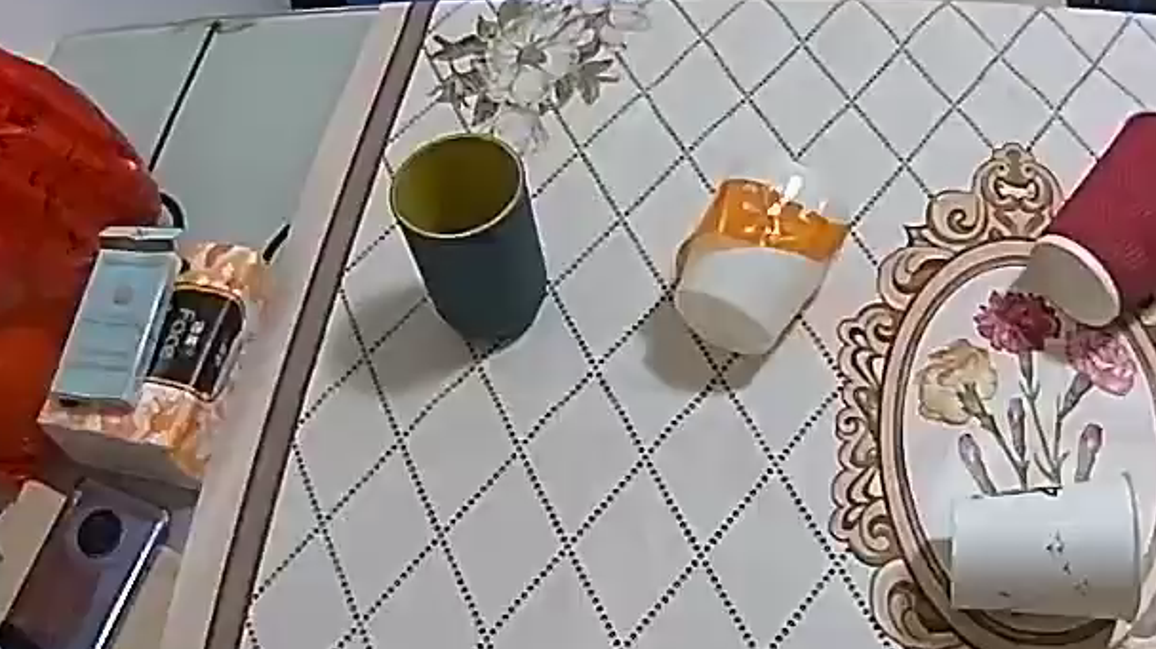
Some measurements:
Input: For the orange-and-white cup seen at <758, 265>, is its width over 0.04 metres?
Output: Yes
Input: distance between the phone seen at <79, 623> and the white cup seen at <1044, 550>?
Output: 0.494 metres
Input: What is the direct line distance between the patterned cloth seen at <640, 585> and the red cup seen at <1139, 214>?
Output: 0.325 metres
